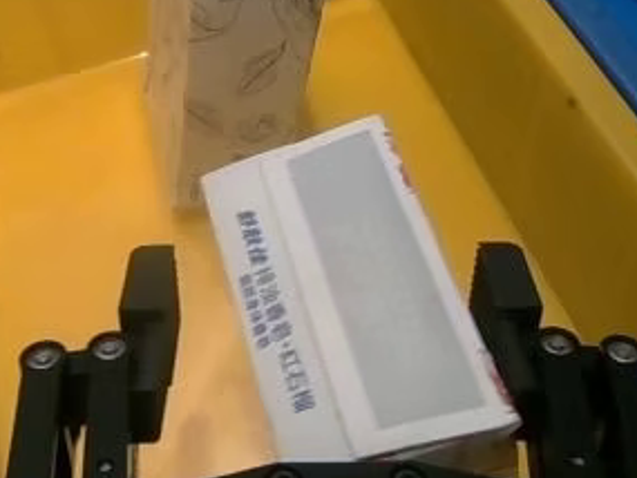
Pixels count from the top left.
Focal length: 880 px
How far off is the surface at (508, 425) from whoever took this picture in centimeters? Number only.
13.7
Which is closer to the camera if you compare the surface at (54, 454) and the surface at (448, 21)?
surface at (54, 454)
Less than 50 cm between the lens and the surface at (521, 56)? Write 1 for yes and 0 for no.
1
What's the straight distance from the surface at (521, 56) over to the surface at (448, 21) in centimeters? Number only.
4.5
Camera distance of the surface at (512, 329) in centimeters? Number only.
15.0
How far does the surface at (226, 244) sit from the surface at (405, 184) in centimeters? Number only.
3.3
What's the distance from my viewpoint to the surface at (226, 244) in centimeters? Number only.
15.4
